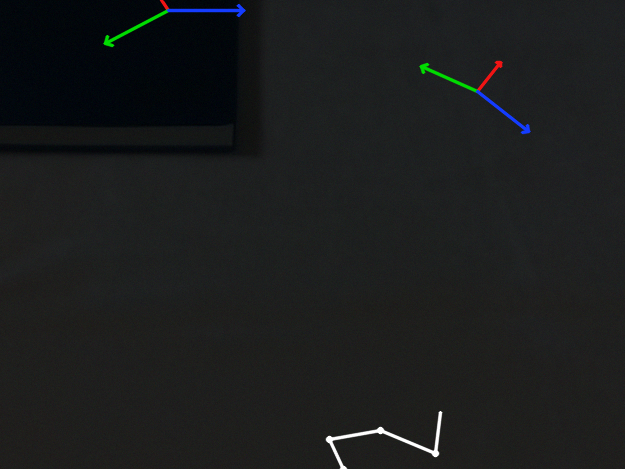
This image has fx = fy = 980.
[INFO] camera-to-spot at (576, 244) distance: 46.7 cm.
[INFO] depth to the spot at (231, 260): 45.2 cm.
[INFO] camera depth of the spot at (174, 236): 46.0 cm.
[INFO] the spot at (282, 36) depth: 55.2 cm.
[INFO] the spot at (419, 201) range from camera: 47.9 cm.
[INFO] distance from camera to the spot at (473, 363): 42.3 cm.
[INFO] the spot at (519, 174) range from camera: 49.4 cm.
